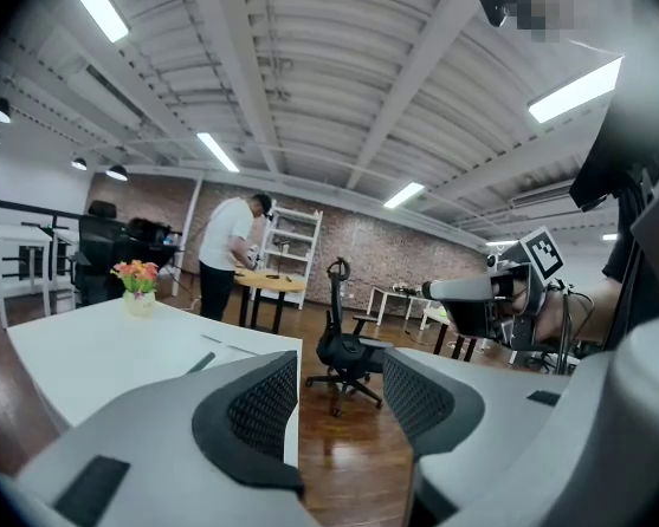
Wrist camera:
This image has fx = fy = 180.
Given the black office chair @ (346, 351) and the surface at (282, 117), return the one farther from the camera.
the surface at (282, 117)
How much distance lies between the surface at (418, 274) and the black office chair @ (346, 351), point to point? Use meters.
3.971 m
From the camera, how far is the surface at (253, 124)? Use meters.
1.987 m
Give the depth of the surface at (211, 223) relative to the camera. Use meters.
1.326 m
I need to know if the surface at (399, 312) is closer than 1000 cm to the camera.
yes
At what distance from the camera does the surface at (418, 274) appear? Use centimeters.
456.5 cm
